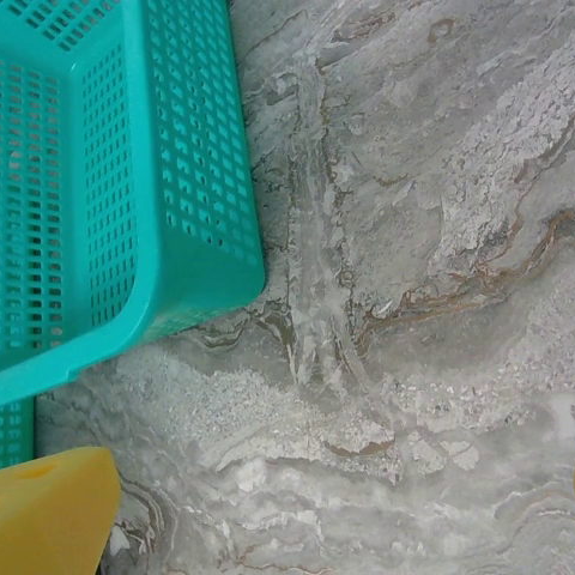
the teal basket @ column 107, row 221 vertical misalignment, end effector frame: down by 3.8 cm
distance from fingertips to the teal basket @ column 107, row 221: 34.7 cm
